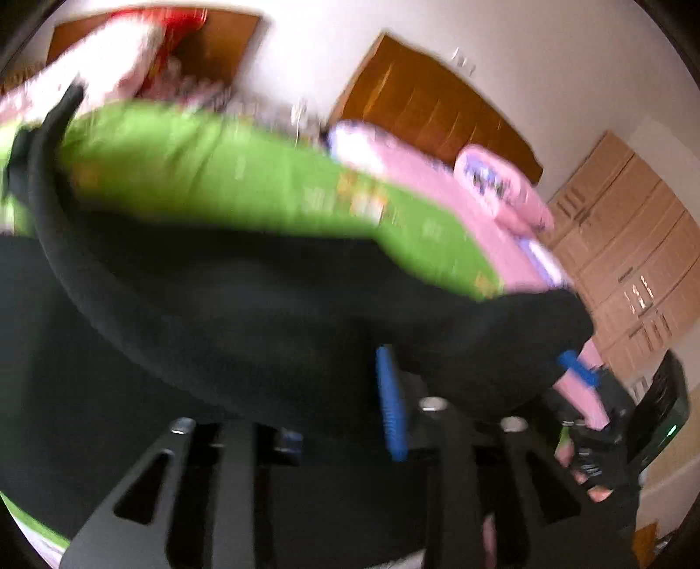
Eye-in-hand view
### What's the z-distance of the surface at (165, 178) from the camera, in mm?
208 mm

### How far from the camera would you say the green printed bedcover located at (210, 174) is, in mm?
242 mm

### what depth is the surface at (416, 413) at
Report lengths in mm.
77 mm

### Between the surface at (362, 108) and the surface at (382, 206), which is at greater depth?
the surface at (362, 108)

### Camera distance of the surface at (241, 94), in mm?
1079 mm

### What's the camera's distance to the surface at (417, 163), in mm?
1194 mm

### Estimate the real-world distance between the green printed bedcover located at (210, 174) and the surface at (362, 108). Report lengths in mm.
1340 mm

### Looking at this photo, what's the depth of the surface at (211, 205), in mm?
218 mm

